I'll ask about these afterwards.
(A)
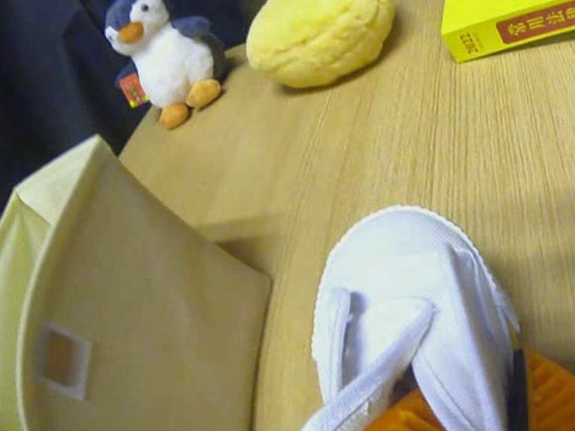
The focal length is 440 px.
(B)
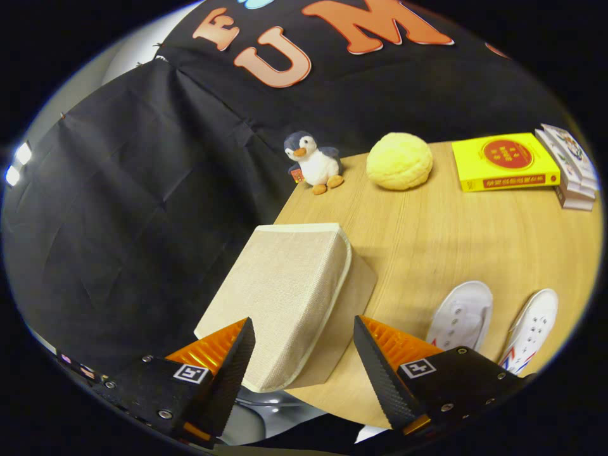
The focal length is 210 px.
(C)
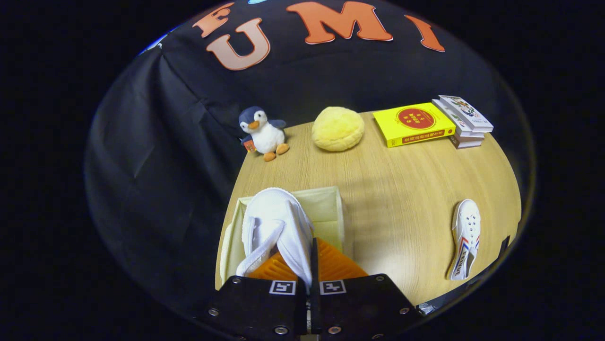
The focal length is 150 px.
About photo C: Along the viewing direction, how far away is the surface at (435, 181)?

Around 31.1 cm.

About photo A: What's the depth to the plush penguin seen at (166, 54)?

Around 56.8 cm.

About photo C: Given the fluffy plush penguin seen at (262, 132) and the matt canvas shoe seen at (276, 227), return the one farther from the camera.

The fluffy plush penguin.

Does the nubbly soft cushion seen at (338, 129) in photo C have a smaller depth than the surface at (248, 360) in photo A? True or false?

False.

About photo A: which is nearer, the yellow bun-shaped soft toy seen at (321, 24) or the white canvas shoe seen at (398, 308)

The white canvas shoe.

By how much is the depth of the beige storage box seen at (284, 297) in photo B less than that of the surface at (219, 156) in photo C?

62.1 cm.

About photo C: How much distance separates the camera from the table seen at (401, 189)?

Around 34.1 cm.

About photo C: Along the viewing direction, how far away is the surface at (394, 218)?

Around 31.1 cm.

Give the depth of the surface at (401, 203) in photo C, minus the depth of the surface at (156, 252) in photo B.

-42.2 cm.

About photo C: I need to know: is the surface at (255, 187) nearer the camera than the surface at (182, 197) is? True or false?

True.

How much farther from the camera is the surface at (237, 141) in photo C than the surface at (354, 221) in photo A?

59.7 cm.

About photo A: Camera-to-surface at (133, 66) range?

Around 59.7 cm.

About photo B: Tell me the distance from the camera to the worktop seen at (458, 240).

Around 30.7 cm.

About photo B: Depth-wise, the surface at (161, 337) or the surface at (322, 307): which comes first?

The surface at (322, 307).

